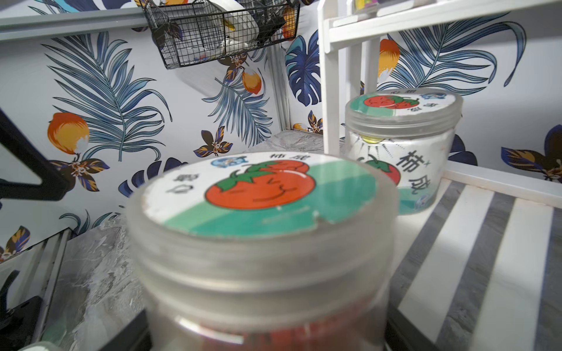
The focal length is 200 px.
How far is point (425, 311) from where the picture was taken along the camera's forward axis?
0.387 feet

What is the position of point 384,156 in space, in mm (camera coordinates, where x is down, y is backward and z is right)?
(-11, -160, 92)

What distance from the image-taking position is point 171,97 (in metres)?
0.56

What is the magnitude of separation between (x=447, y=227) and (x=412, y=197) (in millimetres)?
33

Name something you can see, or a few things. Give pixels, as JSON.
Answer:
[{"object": "tomato-printed lid", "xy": [258, 194]}]

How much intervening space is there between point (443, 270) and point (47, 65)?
68.3 cm

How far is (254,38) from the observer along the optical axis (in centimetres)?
51.4

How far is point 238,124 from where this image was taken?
700 mm

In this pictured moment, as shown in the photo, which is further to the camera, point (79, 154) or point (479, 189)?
point (79, 154)

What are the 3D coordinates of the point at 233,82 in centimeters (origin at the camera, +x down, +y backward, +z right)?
(-27.1, -64.5, -12.7)

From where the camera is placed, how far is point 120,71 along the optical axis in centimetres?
47.4

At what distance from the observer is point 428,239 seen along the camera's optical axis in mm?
158

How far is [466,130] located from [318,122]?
389 mm

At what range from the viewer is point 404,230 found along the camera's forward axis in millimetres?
168

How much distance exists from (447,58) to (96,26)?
70.9cm

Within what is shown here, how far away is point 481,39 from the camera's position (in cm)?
34.6

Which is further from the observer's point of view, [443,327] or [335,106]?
[335,106]
